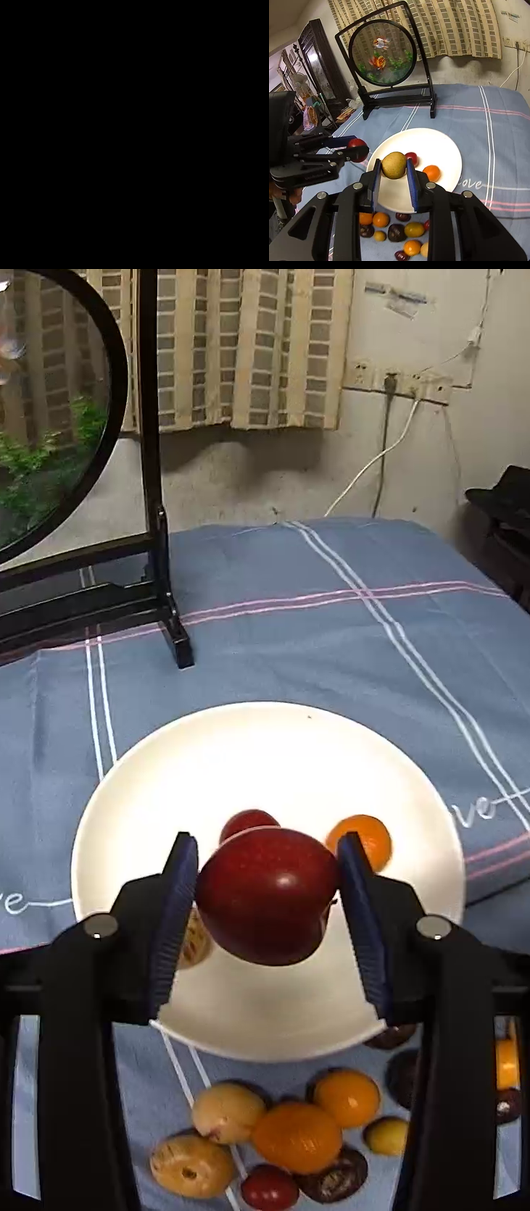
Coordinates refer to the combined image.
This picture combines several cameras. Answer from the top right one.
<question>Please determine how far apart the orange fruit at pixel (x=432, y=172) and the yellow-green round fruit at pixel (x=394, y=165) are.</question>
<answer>7.3 inches</answer>
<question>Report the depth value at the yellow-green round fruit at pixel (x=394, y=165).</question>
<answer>4.2 inches</answer>
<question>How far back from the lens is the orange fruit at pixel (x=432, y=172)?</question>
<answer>10.3 inches</answer>
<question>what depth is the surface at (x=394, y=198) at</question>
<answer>10.6 inches</answer>
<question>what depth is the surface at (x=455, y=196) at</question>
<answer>2.6 inches</answer>
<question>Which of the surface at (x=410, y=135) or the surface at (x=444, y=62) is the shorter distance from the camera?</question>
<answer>The surface at (x=410, y=135)</answer>
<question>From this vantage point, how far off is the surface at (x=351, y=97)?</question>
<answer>62.3 inches</answer>
